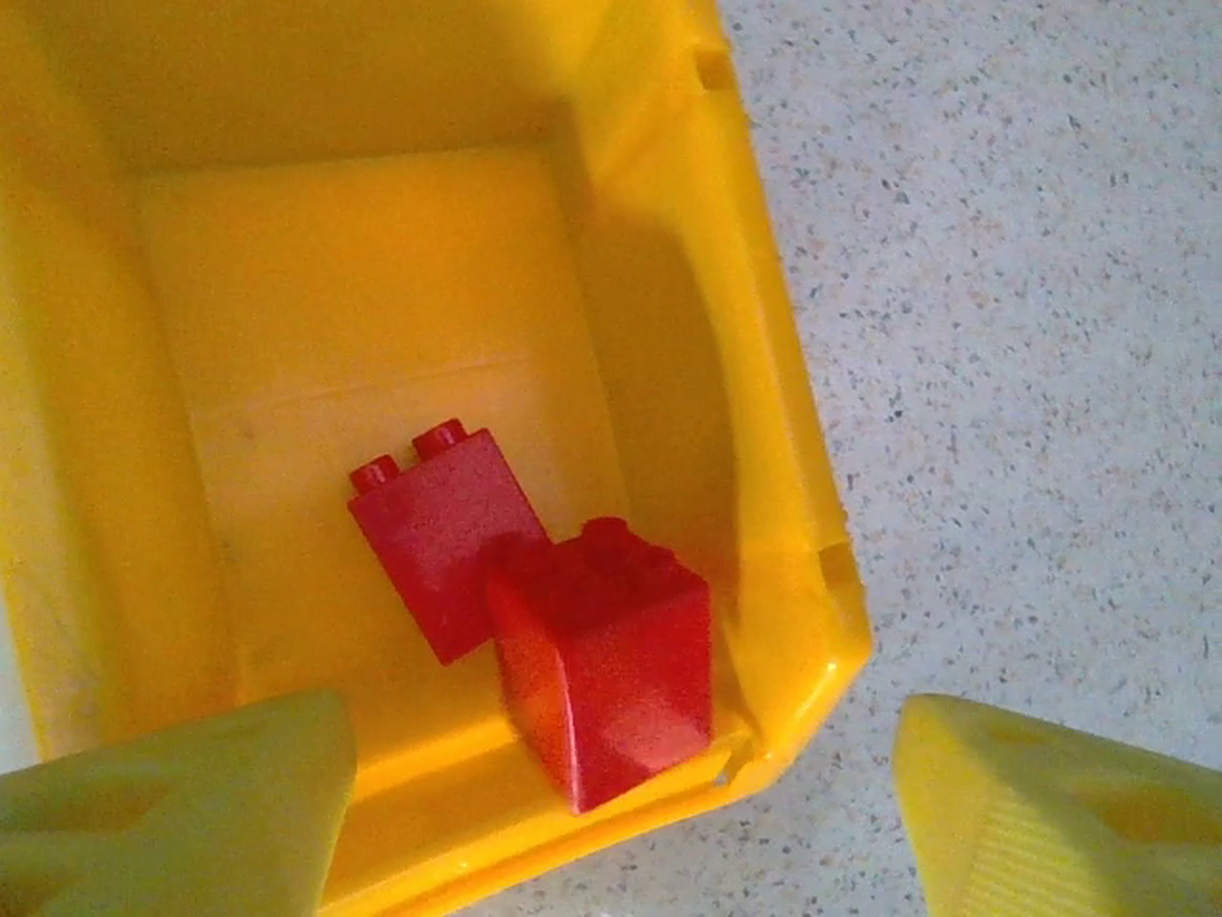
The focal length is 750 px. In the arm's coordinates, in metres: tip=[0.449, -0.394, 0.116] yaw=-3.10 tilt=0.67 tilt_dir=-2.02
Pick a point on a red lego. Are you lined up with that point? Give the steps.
Red lego: at (600, 619)
Going straight down, the gripper lands at: (562, 688)
Error right in the image ≈ 0.006 m
Error up in the image ≈ 0.012 m
Image right, in the arm's axes = (cos(yaw), sin(yaw)) = (cos(-3.10), sin(-3.10)) = (-0.999, -0.042)
Image up, in the arm's axes = (-sin(yaw), cos(yaw)) = (0.042, -0.999)
Move = error right × image right + error up × image up = 0.006 × (-0.999, -0.042) + 0.012 × (0.042, -0.999) = (-0.005, -0.012) m
Target = tip + move = (0.449, -0.394) + (-0.005, -0.012) = (0.444, -0.406) m
Length of the move = √((-0.005)² + (-0.012)²) = 0.013 m
Lined up (within 0.02 m)? 0.013 < 0.02, so yes
